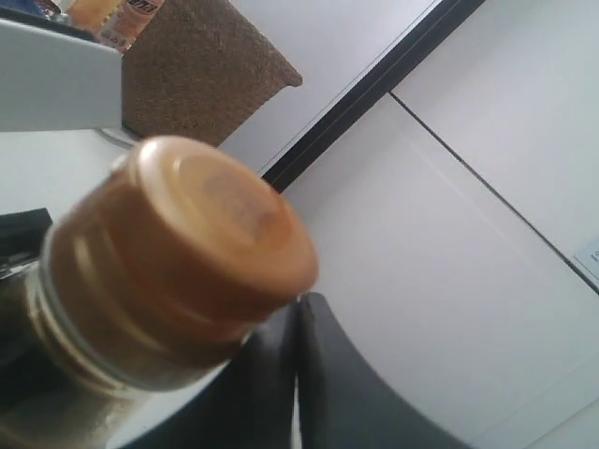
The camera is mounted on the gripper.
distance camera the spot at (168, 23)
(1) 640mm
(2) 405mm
1
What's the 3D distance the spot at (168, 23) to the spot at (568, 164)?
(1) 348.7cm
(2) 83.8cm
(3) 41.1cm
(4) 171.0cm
2
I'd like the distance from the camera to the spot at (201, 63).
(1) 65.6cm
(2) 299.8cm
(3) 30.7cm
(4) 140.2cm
1
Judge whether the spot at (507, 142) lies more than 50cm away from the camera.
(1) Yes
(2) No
1
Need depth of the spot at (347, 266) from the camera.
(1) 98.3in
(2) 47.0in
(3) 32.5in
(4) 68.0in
2
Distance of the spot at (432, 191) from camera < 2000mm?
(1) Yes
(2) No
1
